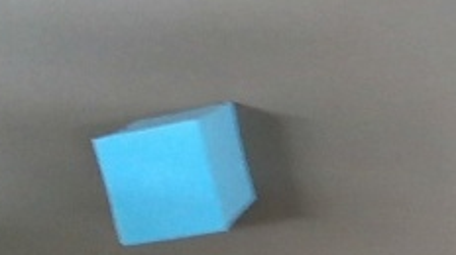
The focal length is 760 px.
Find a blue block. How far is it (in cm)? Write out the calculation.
Pixel: (173, 169)
Endpoints: (106, 193), (244, 161)
Span in the image = √((244 - 106)² + (193 - 161)²) = 142 px
True span ≈ 7.6 cm
Depth = focal length · true span / span in the image = 760 · 7.6 / 142 = 40.7 cm
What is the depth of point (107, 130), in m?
0.453
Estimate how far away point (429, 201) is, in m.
0.432
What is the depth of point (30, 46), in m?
0.449
